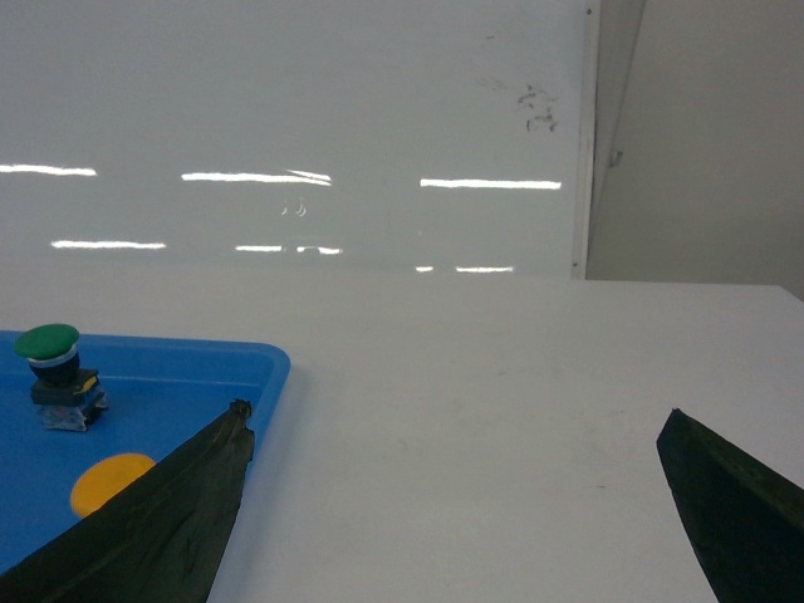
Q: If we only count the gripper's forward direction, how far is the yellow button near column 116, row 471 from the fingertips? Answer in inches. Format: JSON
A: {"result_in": 4.2}
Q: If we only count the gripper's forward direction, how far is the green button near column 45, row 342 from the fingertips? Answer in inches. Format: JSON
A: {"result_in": 8.3}
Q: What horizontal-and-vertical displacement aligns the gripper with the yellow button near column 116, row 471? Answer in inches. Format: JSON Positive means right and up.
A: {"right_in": -6.5, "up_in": -5.2}
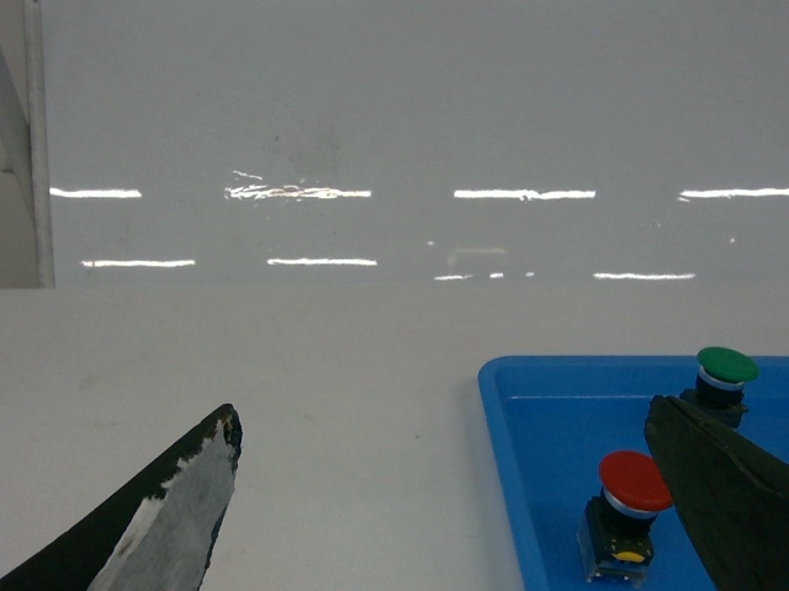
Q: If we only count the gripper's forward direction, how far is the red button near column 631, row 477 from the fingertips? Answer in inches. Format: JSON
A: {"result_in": 4.1}
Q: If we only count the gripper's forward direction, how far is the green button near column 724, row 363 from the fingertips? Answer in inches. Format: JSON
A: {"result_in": 8.1}
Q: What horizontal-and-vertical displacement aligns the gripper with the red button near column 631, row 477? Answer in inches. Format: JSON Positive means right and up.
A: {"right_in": 4.3, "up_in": -5.4}
